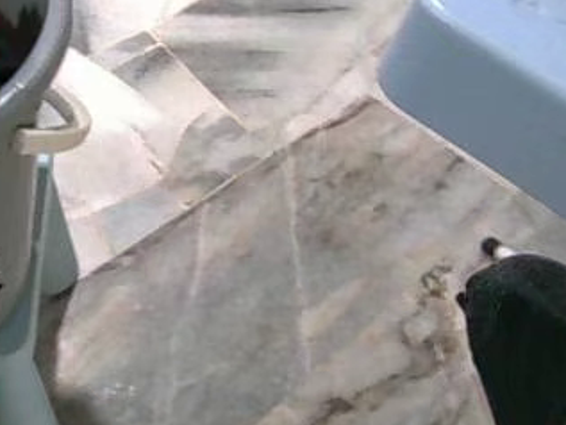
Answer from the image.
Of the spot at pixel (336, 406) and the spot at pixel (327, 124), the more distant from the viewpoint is the spot at pixel (327, 124).
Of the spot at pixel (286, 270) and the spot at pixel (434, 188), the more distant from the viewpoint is the spot at pixel (434, 188).
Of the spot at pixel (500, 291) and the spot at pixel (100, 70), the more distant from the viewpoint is the spot at pixel (100, 70).
